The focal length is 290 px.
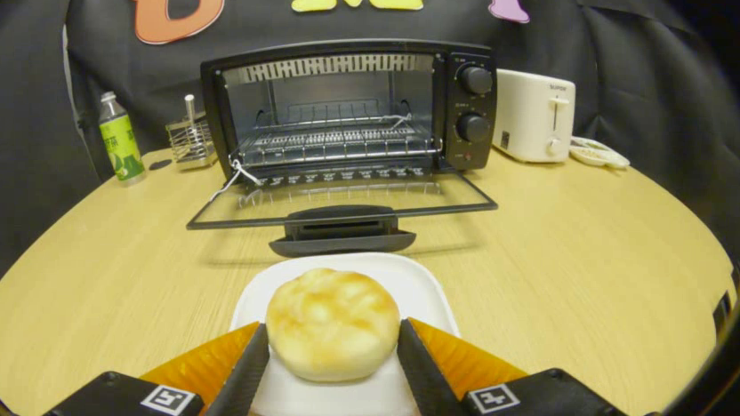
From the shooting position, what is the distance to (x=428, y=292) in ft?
0.59

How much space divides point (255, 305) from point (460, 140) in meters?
0.29

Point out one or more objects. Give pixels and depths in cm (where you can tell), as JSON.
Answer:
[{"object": "white pop-up toaster", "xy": [534, 115], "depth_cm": 35.9}, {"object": "door handle", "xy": [341, 232], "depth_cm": 20.7}, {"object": "white square plate", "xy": [421, 285], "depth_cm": 18.6}, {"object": "wire rack", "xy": [336, 143]}, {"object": "small dish", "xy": [599, 154]}, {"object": "wooden table", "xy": [576, 272]}]

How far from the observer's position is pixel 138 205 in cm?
32.3

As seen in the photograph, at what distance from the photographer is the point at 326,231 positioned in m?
0.21

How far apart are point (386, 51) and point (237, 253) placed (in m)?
0.28

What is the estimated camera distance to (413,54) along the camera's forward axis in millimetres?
265

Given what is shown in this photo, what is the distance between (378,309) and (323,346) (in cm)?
3.4

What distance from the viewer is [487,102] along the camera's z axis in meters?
0.30

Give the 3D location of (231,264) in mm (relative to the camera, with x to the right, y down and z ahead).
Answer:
(-118, 56, 221)

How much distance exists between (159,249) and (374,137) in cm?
32.7

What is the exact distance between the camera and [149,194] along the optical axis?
0.35m

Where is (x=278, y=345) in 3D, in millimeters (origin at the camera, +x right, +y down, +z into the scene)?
(-41, 75, 116)

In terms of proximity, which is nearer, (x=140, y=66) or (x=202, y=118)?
(x=202, y=118)

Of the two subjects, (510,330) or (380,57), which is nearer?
(510,330)

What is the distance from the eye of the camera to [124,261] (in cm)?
20.8

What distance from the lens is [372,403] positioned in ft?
0.36

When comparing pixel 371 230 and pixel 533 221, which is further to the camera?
pixel 533 221
